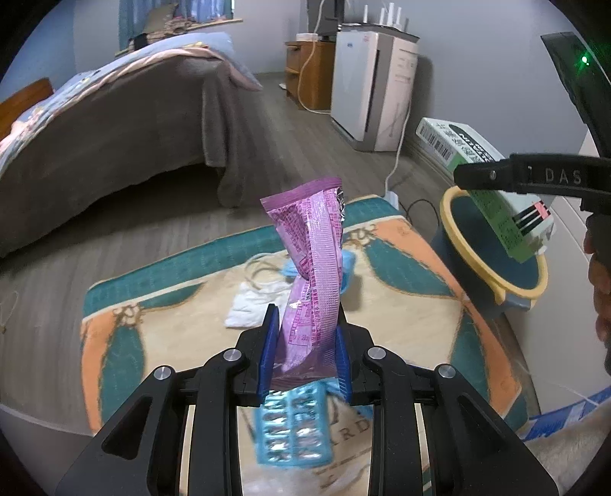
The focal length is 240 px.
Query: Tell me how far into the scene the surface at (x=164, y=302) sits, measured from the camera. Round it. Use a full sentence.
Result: Seen from the camera, the surface at (x=164, y=302) lies at a depth of 9 inches.
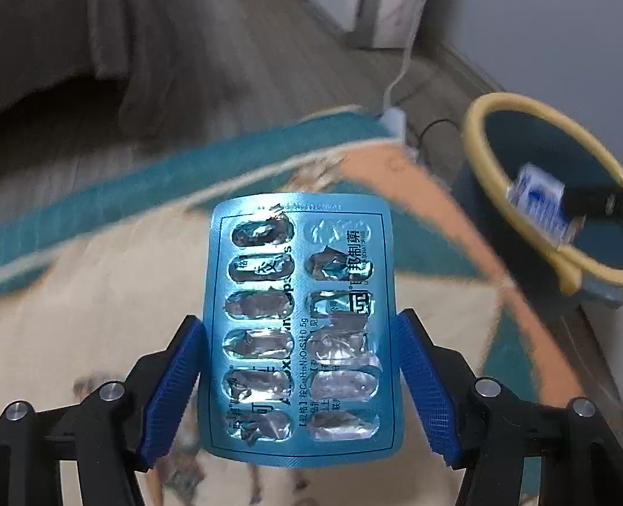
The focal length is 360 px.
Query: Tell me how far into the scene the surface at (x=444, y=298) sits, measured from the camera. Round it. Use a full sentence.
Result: Seen from the camera, the surface at (x=444, y=298) lies at a depth of 9 inches.
